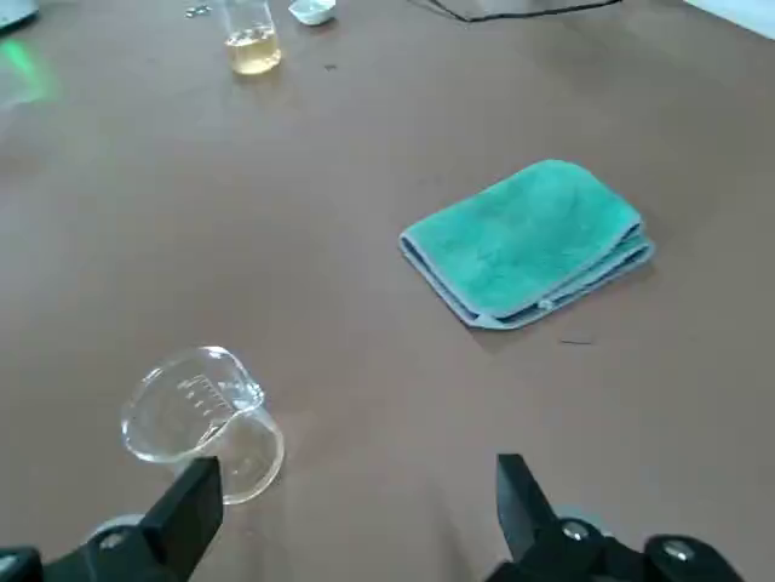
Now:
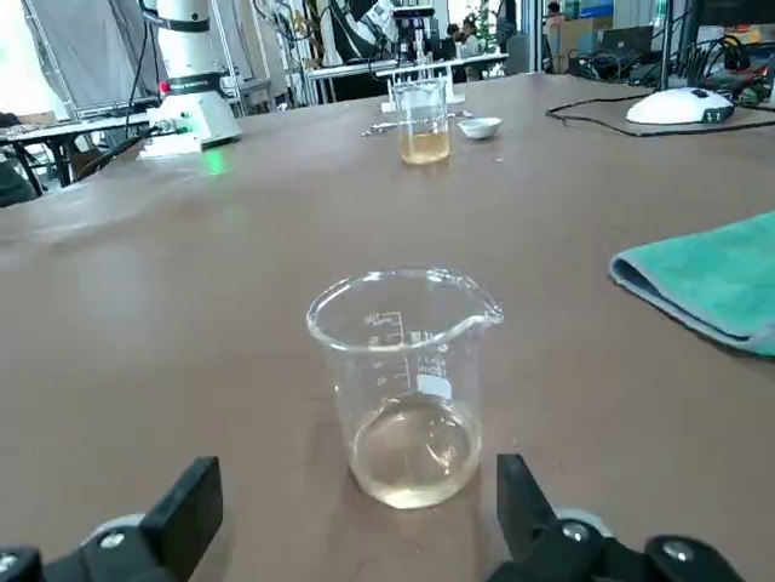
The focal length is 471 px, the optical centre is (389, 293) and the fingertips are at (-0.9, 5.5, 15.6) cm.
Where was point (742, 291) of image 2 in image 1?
[481, 269]
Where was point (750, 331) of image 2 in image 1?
[480, 308]
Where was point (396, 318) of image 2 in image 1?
[202, 378]
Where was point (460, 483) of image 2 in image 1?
[272, 475]
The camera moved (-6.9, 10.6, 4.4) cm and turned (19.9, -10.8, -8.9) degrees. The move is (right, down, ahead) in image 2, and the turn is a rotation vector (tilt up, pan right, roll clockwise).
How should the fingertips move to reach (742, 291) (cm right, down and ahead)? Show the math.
In image 1: (481, 269)
Lens distortion: small
Corrected for the turn = (481, 269) rotated by (-19.9, 10.8, 8.9) degrees = (575, 465)
Shift in y = 465 - 291 = 174 px
Pixels from centre = 465 - 293 = 172 px
Depth = (focal length * move down - pixels from centre * move ahead) / shift = (471 * 10.6 - 172 * 4.4) / 174 = (4992.6 - 756.8) / 174 = 4235.8 / 174 = 24.3 cm
Right of the camera ~ 18.5 cm
Down from the camera ~ -0.1 cm
From the fingertips = (right, down, depth) - fingertips = (18.5, -0.1, 24.3) - (-0.9, 5.5, 15.6) = (19.4, -5.6, 8.7) cm
Between the fingers? no
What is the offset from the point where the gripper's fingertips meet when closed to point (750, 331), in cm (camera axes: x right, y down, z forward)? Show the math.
In image 1: (480, 308)
Lens distortion: small
Corrected for the turn = (480, 308) rotated by (-19.9, 10.8, 8.9) degrees = (572, 511)
Shift in y = 511 - 331 = 180 px
Pixels from centre = 511 - 293 = 218 px
Depth = (focal length * move down - pixels from centre * move ahead) / shift = (471 * 10.6 - 218 * 4.4) / 180 = (4992.6 - 959.2) / 180 = 4033.4 / 180 = 22.4 cm
Right of the camera ~ 17.4 cm
Down from the camera ~ 1.9 cm
From the fingertips = (right, down, depth) - fingertips = (17.4, 1.9, 22.4) - (-0.9, 5.5, 15.6) = (18.3, -3.6, 6.8) cm
Between the fingers? no
